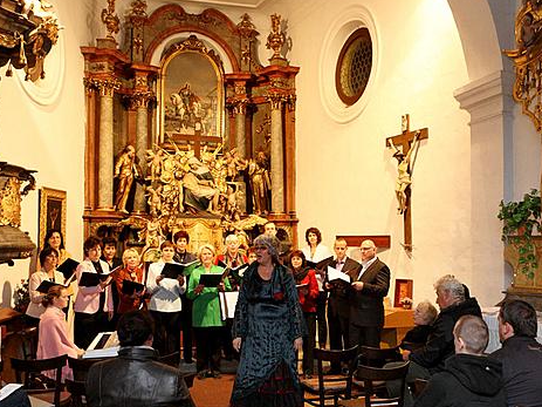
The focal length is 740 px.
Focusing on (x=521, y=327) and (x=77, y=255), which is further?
(x=77, y=255)

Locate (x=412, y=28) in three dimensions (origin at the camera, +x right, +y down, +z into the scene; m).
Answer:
(2.07, -2.55, 10.56)

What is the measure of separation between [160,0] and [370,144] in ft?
19.3

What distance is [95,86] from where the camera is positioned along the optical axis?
537 inches

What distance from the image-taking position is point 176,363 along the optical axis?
18.1 ft

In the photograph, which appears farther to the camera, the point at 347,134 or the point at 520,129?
the point at 347,134

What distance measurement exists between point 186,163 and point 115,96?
1.92 m

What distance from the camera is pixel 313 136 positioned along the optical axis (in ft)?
45.8

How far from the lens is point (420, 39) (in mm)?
10330

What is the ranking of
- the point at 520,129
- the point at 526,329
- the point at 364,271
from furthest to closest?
the point at 364,271 → the point at 520,129 → the point at 526,329

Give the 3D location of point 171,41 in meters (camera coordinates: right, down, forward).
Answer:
(-1.99, -3.24, 14.85)

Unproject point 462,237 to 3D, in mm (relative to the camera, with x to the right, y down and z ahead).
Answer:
(2448, 435, 9258)

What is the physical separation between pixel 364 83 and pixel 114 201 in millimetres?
5115

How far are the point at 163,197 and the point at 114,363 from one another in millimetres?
9530

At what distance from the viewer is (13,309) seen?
948cm

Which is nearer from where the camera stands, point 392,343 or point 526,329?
point 526,329

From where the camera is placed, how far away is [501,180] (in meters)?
7.72

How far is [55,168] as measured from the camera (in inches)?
473

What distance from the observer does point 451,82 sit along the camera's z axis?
9.59m

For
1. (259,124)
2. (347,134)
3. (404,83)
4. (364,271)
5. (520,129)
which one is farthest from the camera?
(259,124)

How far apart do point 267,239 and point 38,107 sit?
631 cm

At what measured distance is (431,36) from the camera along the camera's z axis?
33.0 ft

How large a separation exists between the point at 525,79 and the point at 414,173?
3422 millimetres
